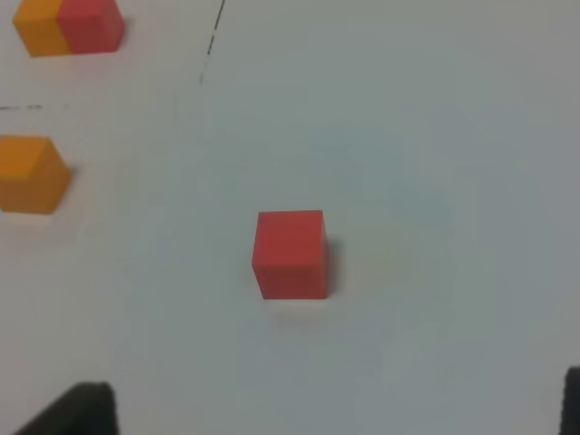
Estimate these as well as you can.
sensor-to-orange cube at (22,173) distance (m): 0.47
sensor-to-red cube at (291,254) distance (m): 0.39
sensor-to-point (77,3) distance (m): 0.60
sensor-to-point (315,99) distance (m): 0.54
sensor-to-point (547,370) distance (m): 0.37
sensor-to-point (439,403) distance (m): 0.36
